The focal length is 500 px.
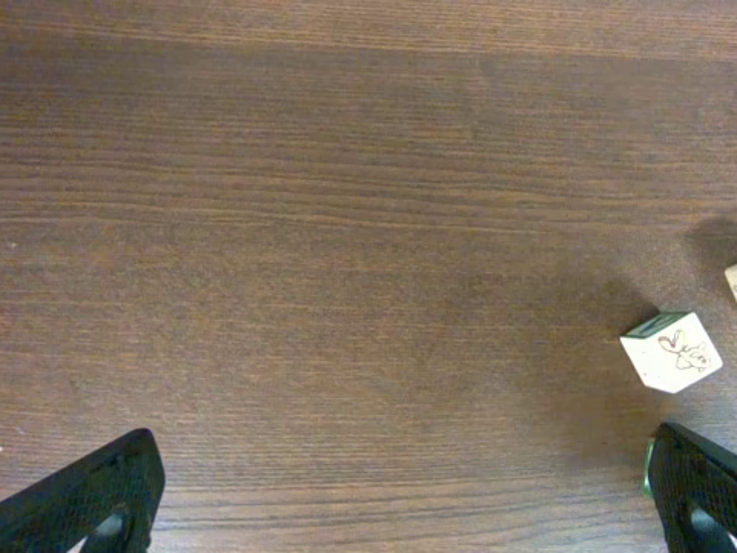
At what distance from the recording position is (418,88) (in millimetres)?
289

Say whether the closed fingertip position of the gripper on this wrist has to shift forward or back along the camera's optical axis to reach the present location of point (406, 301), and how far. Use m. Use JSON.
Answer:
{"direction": "forward", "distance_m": 0.182}

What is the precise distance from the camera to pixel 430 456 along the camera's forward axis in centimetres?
26.7

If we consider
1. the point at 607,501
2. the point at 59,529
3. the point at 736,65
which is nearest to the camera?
the point at 59,529

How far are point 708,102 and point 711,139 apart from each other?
0.023 metres

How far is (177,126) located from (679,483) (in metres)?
0.294

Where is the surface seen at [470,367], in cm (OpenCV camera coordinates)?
(5.7, 5.0, 27.1)

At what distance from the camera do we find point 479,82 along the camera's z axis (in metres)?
0.287

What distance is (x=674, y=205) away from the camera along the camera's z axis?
273 millimetres

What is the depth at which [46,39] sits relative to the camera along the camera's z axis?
304 millimetres

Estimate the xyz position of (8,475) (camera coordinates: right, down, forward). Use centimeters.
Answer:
(-19.1, 10.6, 27.9)

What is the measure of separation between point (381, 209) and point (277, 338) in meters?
0.092

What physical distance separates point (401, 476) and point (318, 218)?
0.148 metres

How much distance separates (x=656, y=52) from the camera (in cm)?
28.3

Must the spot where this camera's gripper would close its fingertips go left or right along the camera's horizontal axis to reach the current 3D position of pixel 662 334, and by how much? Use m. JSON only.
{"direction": "right", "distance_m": 0.140}

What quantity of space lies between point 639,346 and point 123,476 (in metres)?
0.246

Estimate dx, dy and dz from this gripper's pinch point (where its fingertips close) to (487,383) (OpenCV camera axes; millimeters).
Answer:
(59, 25, 175)

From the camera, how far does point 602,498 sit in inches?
10.22

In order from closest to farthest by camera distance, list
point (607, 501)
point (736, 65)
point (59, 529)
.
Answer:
point (59, 529) → point (607, 501) → point (736, 65)

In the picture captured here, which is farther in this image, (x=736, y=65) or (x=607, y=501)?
(x=736, y=65)

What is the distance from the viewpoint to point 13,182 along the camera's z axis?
0.296 m

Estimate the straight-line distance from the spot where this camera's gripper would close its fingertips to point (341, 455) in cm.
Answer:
18.7

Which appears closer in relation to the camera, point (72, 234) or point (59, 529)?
point (59, 529)

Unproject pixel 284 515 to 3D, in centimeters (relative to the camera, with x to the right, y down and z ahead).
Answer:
(-4.4, 12.7, 26.9)

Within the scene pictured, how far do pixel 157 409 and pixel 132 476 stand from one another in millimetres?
206

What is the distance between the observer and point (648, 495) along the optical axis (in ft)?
0.848
